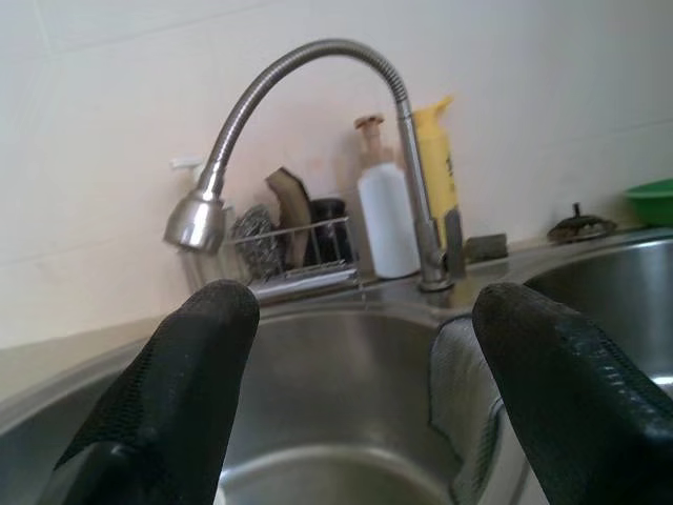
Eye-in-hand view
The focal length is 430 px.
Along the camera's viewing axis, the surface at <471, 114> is fifty-two centimetres out.
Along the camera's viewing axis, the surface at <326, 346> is forty-five centimetres out.
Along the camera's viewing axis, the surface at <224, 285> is nine centimetres out.
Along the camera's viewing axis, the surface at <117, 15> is fifty centimetres out.
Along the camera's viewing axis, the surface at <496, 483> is seventeen centimetres out.
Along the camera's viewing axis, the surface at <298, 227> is forty-seven centimetres out.
